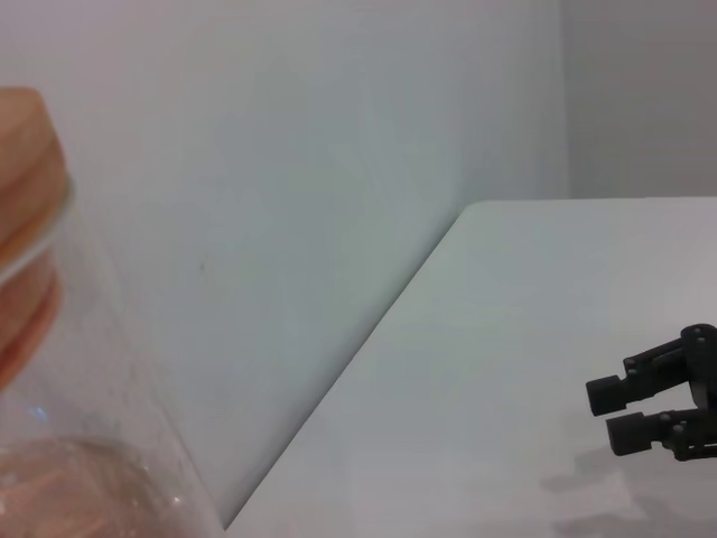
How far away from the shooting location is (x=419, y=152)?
2.128 ft

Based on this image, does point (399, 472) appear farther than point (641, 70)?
No

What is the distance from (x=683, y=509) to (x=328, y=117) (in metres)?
0.349

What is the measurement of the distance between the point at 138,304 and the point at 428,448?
0.224 metres

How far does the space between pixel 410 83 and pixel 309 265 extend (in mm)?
211

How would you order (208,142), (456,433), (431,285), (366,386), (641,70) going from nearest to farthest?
1. (208,142)
2. (456,433)
3. (366,386)
4. (431,285)
5. (641,70)

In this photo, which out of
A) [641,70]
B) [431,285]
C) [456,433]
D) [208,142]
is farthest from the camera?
[641,70]

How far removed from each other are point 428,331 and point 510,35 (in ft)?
1.305

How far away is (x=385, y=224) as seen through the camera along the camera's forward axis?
0.610 metres

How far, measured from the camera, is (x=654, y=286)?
0.591m

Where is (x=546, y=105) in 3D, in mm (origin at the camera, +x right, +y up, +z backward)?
(267, 228, -938)

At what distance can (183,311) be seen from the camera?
409 mm

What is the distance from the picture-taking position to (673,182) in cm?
96.1

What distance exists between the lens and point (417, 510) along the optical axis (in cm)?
43.3

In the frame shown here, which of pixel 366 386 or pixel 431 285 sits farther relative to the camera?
pixel 431 285

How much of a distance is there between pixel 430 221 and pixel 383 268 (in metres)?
0.101

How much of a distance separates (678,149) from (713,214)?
0.965 feet

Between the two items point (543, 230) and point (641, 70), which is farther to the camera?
point (641, 70)

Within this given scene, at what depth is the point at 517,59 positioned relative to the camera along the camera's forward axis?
823 millimetres

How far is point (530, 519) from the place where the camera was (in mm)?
410

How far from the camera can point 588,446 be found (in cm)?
45.0

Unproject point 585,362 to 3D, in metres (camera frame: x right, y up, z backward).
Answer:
(0.178, -0.069, -0.523)

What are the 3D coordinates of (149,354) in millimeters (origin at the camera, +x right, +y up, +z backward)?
(-114, -47, -390)
